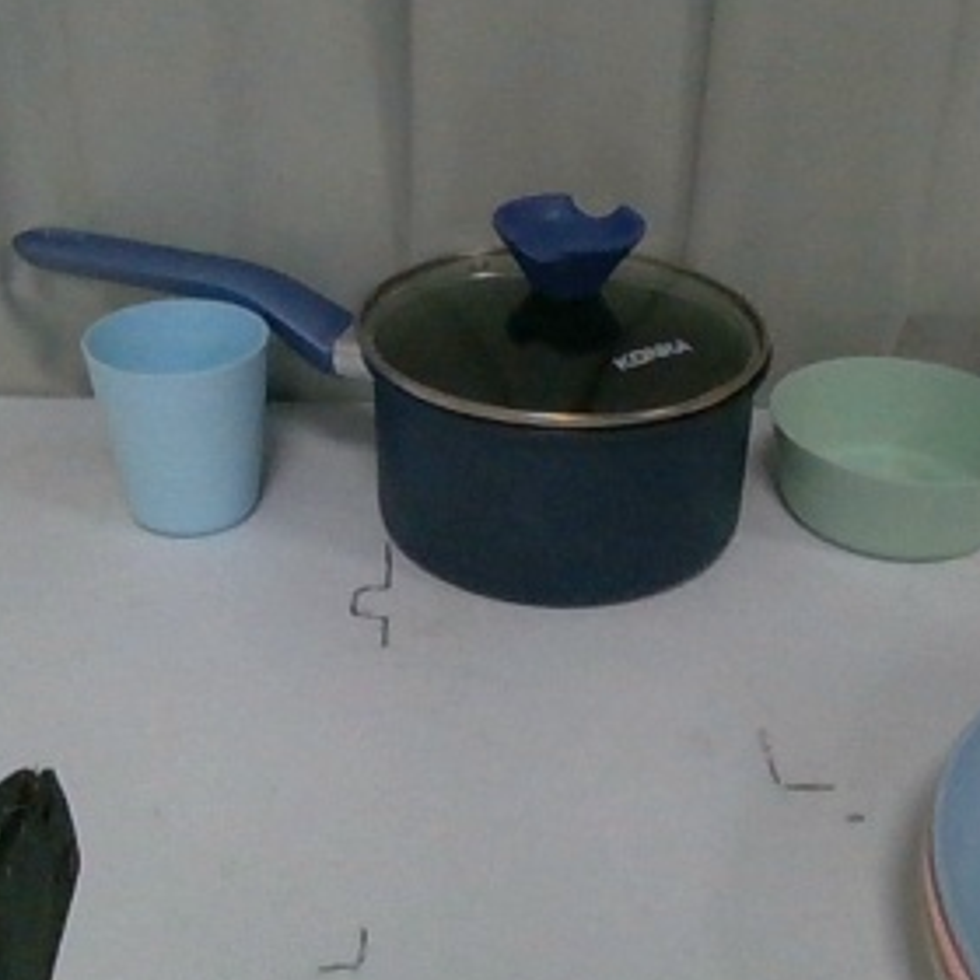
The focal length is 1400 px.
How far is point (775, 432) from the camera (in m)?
0.626
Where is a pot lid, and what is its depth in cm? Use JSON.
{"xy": [460, 330], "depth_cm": 56.7}
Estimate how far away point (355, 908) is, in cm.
42.8
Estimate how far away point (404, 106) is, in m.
0.607
